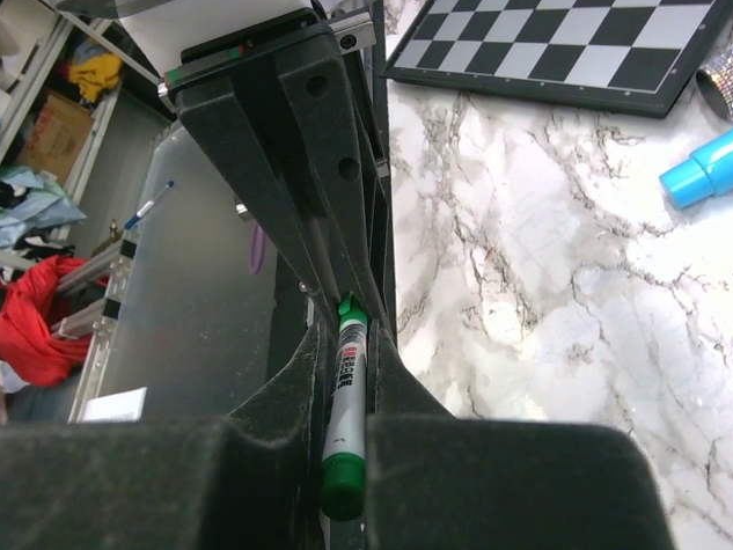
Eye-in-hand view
Please compute the straight-line distance between the surface at (x=53, y=202) and the surface at (x=285, y=156). (Unit: inches) Leave out the unit.
86.5
Camera-to-surface at (x=165, y=115) range, in inches? Leave out the unit.
106.2
Distance between the surface at (x=169, y=305) and the surface at (x=175, y=137) please
(Unit: inches) Leave out the unit.
16.7
Range to the surface at (x=175, y=137), in inches? Leave out the unit.
36.1
I want to know how far the surface at (x=285, y=156) is from the camera. (Unit: inches) Leave out the unit.
7.3
